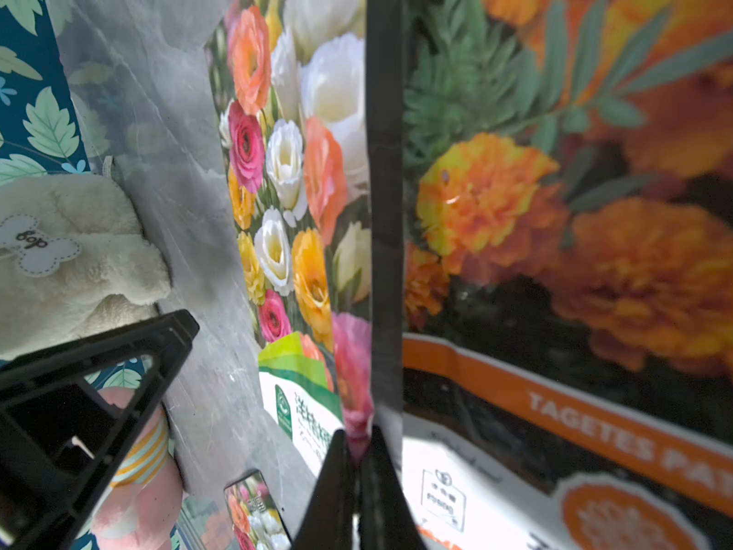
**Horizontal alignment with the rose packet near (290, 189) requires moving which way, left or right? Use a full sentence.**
To center on the rose packet near (290, 189), the arm must translate left.

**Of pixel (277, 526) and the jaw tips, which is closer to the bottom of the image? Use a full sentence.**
Pixel (277, 526) is closer to the bottom edge than the jaw tips.

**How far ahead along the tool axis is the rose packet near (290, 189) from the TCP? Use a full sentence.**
Only counting the approach direction, the rose packet near (290, 189) is forward of the fingertip plane by 0.046 metres.

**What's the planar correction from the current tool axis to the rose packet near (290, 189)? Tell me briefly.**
Go 0.024 metres left and 0.063 metres up.

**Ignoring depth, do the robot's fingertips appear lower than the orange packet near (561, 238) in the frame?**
Yes.

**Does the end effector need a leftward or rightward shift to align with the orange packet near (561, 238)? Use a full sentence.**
To center on the orange packet near (561, 238), the arm must translate right.

